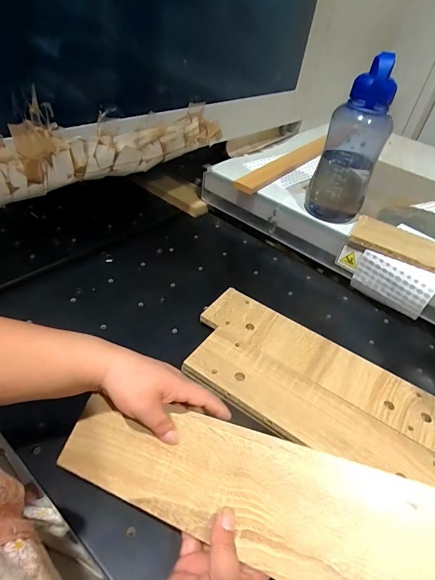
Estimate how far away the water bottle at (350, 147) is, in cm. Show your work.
Opposite edges: (391, 51), (322, 221)
Actual size ≈ 31.6 cm
Apparent size = √((391 − 322)² + (221 − 51)²) = 183 px
Focal length ≈ 350 px
Depth = focal length × actual size ÷ apparent size = 350 × 31.6 ÷ 183 = 60.4 cm
